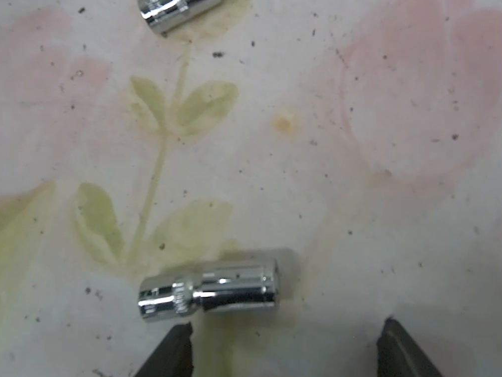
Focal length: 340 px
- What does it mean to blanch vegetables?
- Boil them briefly, then cool in ice water
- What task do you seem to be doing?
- Picking up a metal socket
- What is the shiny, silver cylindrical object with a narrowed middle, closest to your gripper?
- It looks like a metal socket for a wrench.
- Determine the displacement, expressed in the gripper frame, that brings the fingertips to the socket near (209, 291). A rough figure will do.
- Travel 2 cm left, 1 cm up and 1 cm forward.
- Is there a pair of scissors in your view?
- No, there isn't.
